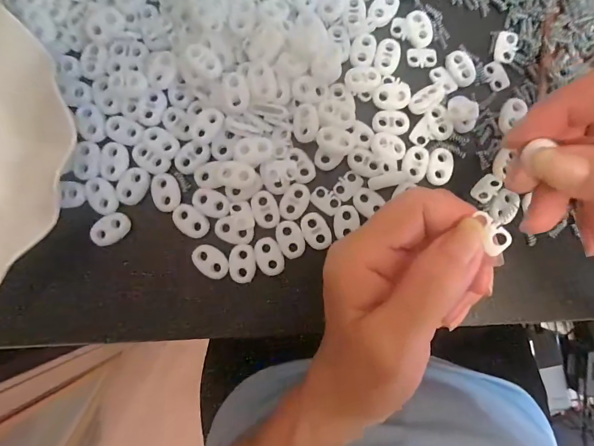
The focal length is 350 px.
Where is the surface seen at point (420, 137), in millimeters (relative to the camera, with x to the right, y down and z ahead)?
(76, -53, 210)

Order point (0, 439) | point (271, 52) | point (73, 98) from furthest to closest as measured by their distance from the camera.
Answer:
1. point (0, 439)
2. point (73, 98)
3. point (271, 52)

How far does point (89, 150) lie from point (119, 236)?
52 mm

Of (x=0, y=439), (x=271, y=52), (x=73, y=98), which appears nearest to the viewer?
(x=271, y=52)

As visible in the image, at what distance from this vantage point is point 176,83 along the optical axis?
217mm

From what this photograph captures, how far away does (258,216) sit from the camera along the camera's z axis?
0.210m

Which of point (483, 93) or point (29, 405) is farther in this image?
point (29, 405)

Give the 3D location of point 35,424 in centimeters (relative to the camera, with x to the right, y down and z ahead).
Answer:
(-45.5, 35.5, 67.4)

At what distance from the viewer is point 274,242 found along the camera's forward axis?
21.0 centimetres

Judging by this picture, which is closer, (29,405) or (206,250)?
(206,250)

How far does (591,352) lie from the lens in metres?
0.541

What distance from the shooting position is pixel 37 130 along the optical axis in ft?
0.733

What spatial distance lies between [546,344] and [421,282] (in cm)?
61.1

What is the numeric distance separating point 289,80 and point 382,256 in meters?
0.122

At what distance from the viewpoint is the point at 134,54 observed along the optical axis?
0.222 m

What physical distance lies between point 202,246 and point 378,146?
119mm

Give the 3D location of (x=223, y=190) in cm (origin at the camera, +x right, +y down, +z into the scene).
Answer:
(-4.2, -1.9, 21.3)

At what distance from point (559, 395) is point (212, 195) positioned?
680 mm

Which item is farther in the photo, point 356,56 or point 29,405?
point 29,405

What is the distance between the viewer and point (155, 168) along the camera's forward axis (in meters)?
0.217

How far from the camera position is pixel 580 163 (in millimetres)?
129

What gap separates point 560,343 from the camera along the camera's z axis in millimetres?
558

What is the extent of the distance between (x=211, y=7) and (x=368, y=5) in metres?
0.094
